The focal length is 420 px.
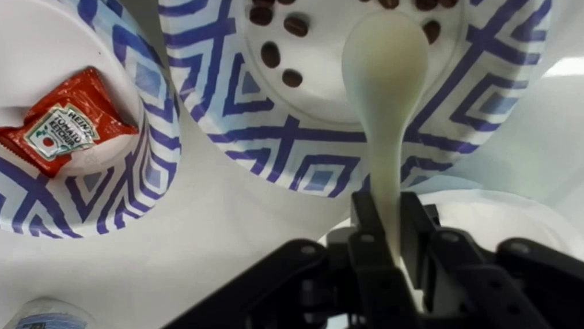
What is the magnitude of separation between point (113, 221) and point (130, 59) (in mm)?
94

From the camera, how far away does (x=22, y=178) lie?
234 millimetres

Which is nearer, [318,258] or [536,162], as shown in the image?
[318,258]

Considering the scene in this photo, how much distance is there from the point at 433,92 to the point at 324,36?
0.06 metres

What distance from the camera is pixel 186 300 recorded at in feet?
1.02

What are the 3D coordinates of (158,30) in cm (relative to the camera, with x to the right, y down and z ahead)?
(-6.2, -6.3, 20.1)

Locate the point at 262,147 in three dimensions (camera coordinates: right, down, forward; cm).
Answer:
(-1.4, -0.8, 20.5)

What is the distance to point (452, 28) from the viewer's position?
7.37 inches

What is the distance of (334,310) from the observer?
124 millimetres

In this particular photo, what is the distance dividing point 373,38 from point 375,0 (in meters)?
0.03

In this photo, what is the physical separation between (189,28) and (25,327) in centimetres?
25.1

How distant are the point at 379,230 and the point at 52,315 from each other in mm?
279

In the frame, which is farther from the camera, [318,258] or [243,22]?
[243,22]

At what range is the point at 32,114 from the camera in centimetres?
21.5

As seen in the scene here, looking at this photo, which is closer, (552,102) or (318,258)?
(318,258)

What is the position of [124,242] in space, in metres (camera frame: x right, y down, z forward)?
(-0.109, 0.051, 0.281)

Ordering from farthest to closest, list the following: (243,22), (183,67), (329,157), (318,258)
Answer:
1. (329,157)
2. (243,22)
3. (183,67)
4. (318,258)

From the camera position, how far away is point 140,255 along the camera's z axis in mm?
287

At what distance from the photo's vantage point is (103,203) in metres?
0.23

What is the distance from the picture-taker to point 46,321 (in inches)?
11.96

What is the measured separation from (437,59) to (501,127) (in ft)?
0.18

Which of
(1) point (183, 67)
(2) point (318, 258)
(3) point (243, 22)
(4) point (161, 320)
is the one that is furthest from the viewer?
(4) point (161, 320)

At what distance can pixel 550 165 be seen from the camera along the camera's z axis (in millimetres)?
225
